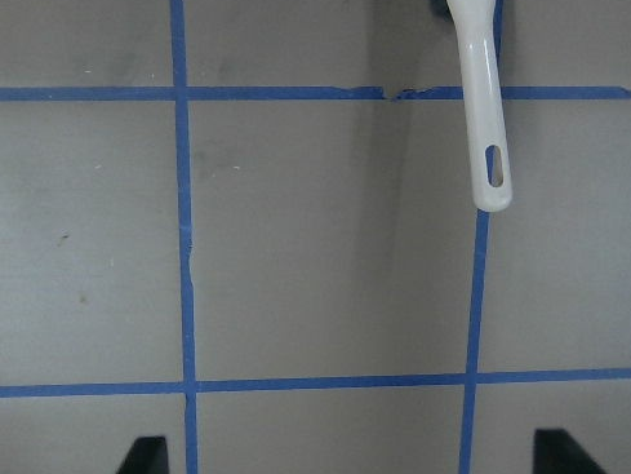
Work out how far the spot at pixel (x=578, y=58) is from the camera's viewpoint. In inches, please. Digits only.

18.2

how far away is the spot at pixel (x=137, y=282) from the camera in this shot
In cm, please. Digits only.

47.3

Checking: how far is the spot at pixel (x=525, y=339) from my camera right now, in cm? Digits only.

51.1

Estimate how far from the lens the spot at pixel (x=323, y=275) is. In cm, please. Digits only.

48.4

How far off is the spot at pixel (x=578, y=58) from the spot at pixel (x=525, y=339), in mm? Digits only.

230

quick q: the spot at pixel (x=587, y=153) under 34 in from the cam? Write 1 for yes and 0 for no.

1

